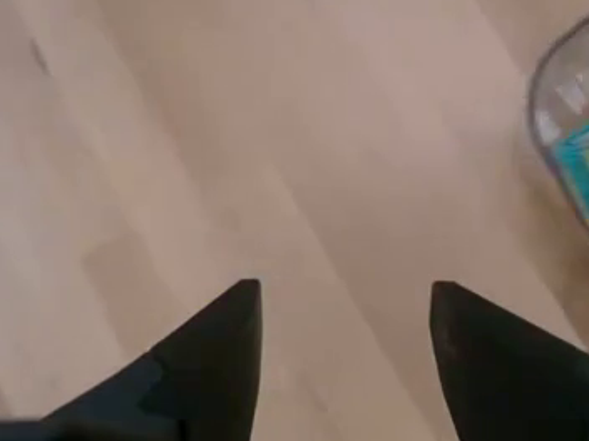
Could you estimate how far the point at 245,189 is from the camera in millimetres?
319

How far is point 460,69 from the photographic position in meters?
0.288

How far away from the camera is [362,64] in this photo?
301 millimetres

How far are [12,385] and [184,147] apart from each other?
0.640ft

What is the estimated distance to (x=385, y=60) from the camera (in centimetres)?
29.8

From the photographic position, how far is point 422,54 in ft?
0.962

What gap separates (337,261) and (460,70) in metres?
0.124

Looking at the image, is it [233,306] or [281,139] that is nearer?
[233,306]

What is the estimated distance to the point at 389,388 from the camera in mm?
301

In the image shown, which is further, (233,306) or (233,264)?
(233,264)

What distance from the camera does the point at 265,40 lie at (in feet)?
1.030

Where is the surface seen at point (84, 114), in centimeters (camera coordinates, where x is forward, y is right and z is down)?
(34.2, -13.1, -6.7)

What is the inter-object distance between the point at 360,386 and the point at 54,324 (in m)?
0.198

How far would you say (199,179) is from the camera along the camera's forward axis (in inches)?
12.80

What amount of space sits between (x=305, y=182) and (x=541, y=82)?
136mm

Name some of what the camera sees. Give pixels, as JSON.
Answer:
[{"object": "clear tub", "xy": [559, 70]}]

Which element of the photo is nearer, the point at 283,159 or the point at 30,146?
the point at 283,159

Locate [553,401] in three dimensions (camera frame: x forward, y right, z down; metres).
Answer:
(0.064, 0.031, 0.022)
